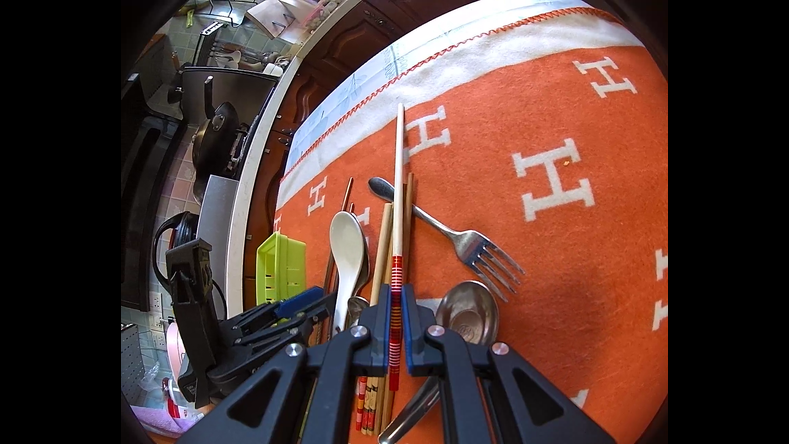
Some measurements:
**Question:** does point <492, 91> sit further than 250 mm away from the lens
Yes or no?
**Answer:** no

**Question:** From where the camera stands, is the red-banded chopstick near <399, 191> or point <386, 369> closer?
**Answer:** point <386, 369>

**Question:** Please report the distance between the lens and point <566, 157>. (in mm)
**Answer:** 86 mm

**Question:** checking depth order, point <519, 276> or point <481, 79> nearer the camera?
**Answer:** point <519, 276>

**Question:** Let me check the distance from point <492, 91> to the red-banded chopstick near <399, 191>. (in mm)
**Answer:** 112 mm

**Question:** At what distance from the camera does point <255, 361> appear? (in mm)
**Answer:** 93 mm

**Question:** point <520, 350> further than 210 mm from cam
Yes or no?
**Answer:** no

